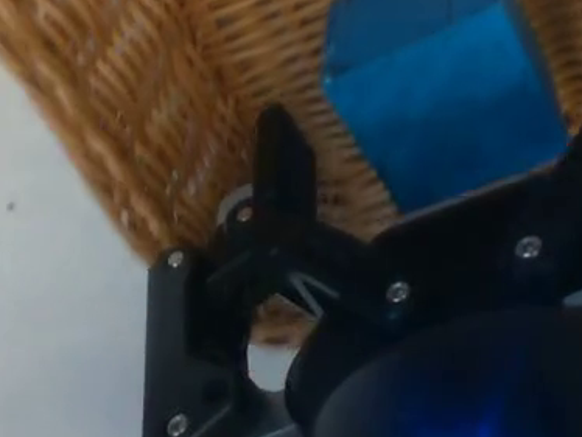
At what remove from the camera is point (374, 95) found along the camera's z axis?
0.767 ft

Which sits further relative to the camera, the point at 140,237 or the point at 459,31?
the point at 140,237

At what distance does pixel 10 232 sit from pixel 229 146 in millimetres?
110

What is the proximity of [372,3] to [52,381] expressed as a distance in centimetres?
24.3

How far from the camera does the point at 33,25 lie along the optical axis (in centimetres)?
24.3

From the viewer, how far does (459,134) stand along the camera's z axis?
9.31 inches

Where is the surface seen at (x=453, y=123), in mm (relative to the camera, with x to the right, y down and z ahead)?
(41, -24, 235)

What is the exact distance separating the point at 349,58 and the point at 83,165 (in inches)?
3.24

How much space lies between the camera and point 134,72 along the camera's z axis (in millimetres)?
271

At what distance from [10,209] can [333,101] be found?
171mm

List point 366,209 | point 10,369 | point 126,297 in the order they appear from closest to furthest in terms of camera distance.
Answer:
point 366,209
point 126,297
point 10,369

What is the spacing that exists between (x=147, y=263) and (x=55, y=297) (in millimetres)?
112

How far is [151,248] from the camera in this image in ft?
0.93

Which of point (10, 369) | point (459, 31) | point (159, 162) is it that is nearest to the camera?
point (459, 31)

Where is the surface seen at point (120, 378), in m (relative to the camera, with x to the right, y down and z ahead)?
(-0.073, 0.069, 0.413)

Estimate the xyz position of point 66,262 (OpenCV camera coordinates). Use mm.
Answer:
(-87, 17, 374)

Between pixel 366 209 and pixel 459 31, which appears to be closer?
pixel 459 31

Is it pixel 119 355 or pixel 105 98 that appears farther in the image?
pixel 119 355

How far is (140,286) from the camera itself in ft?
1.24

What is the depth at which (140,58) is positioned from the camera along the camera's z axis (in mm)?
274

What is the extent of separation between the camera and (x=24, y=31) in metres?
0.24

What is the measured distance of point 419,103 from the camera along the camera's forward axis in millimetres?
233

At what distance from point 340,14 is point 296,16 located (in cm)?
2.4
